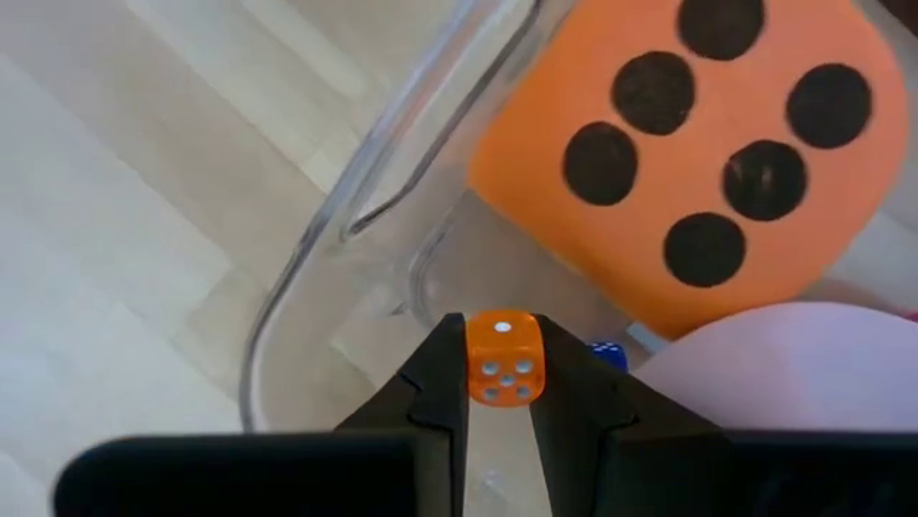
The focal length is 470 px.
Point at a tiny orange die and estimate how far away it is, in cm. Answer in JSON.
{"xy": [504, 358], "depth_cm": 8.6}
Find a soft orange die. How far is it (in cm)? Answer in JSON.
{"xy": [712, 137], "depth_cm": 9.8}
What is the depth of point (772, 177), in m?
0.098
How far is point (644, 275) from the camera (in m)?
0.103
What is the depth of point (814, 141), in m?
0.097
